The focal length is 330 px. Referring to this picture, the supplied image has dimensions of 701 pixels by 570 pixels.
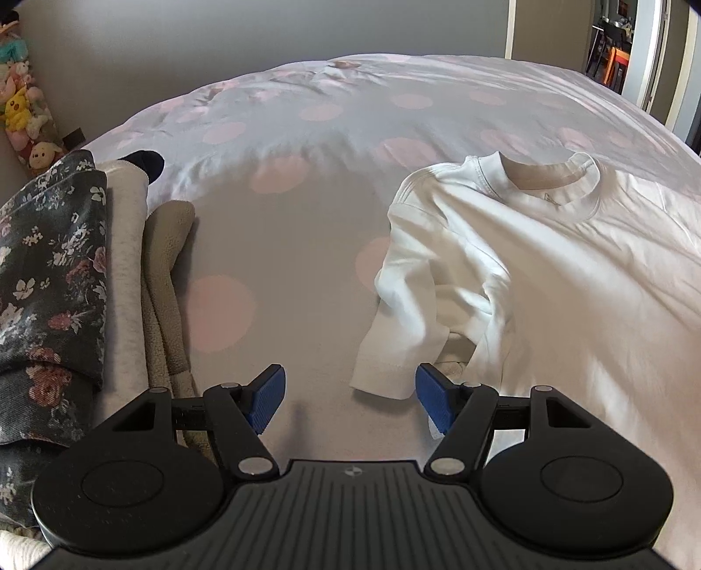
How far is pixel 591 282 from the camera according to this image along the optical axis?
23.2 centimetres

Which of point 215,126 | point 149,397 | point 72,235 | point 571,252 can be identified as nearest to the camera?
point 149,397

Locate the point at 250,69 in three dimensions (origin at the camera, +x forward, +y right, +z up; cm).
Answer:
(119.3, -46.4, 103.4)

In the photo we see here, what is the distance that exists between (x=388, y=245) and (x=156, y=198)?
292mm

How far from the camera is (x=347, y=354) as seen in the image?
0.212 metres

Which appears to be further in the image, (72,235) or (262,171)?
(262,171)

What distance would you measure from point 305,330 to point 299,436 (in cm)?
7.4

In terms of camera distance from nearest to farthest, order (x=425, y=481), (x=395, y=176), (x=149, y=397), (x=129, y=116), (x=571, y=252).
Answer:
1. (x=425, y=481)
2. (x=149, y=397)
3. (x=571, y=252)
4. (x=395, y=176)
5. (x=129, y=116)

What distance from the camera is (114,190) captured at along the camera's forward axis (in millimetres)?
204

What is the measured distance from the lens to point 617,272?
23.6 centimetres

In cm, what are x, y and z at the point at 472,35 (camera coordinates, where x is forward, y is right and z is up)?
(118.4, 61.6, 131.5)

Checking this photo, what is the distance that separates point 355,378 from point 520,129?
44.7 centimetres

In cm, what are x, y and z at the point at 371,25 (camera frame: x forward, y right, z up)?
(112.9, 9.3, 124.2)

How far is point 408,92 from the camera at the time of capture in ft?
1.617

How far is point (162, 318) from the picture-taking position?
200mm

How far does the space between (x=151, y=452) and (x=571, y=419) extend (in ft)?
0.360

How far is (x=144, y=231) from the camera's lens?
22.6 cm

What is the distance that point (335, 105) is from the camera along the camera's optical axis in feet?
1.523

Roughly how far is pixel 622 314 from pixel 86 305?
38.6 cm

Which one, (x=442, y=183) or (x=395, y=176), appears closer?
(x=442, y=183)

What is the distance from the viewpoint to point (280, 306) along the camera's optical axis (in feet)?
0.777

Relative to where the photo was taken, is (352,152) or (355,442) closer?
(355,442)

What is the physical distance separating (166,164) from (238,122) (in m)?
0.138
